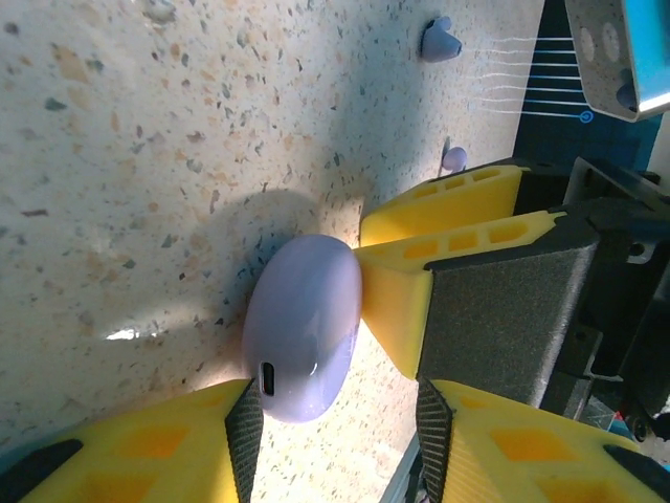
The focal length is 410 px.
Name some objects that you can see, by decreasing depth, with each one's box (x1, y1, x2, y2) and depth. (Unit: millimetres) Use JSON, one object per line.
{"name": "small purple object", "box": [421, 17, 462, 63], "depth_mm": 171}
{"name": "purple computer mouse", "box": [242, 235, 362, 423], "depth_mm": 91}

